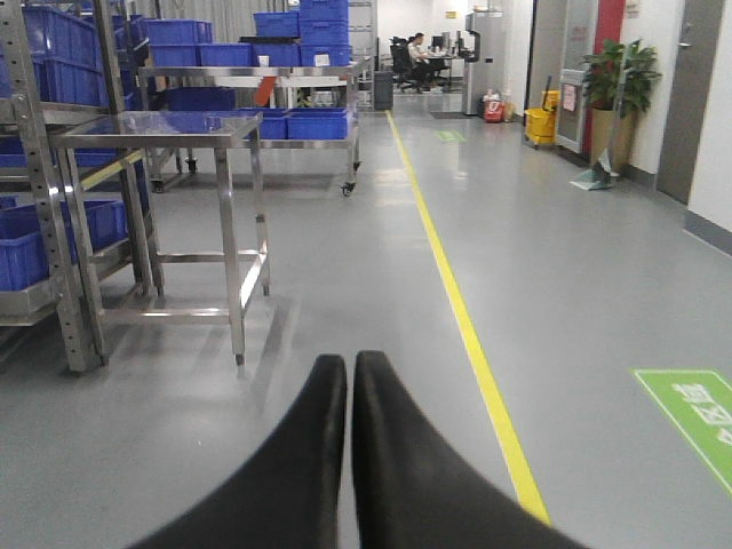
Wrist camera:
i need the depth for point (358, 421)
A rough figure will do.

0.1m.

From the camera's point of view, is point (337, 340) more than 4m away? Write 1 for yes and 0 for no.

0

Is point (36, 120) less than 2.7m away from where the picture was taken? Write 1 for yes and 0 for no.

1

What distance separates point (291, 367) from the camera? A rough figure will do.

1.9m.

How far off is point (427, 206) from whoever took this picture? A rough figure will do.

3.7m.

In terms of distance to the camera, which is greater: point (207, 61) or point (597, 285)?

Point (207, 61).

